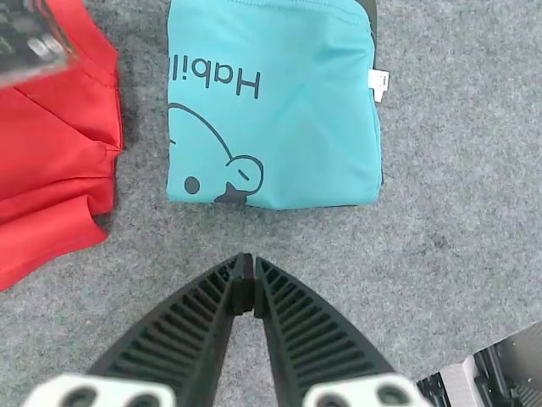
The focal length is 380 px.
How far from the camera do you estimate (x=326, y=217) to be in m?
0.308

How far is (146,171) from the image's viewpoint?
273mm

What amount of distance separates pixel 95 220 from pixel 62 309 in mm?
62

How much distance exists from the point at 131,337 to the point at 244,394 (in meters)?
0.218

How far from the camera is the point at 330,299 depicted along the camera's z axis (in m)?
0.303

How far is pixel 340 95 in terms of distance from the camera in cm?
26.6

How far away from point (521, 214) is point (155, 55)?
0.348 meters

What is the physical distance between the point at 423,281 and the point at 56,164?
28.9cm

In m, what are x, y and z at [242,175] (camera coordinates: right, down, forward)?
(-0.024, -0.019, 0.249)

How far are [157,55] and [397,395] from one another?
278 mm

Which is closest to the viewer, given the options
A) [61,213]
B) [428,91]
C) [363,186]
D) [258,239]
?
[61,213]

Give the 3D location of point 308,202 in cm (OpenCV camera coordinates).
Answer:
(2.0, -0.1, 26.2)

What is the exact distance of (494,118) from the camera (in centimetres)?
35.8

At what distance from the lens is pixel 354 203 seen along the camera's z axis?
0.270 m

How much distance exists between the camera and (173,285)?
0.272 m

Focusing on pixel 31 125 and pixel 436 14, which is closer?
pixel 31 125

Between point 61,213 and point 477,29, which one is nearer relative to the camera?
point 61,213

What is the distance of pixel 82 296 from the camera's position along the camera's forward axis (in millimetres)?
256

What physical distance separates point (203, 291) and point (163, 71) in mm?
216

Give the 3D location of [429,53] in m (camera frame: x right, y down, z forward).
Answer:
(0.135, -0.135, 0.345)

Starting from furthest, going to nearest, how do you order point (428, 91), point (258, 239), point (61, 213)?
point (428, 91) → point (258, 239) → point (61, 213)

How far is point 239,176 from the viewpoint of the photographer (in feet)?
0.812

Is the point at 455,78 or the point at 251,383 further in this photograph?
the point at 455,78
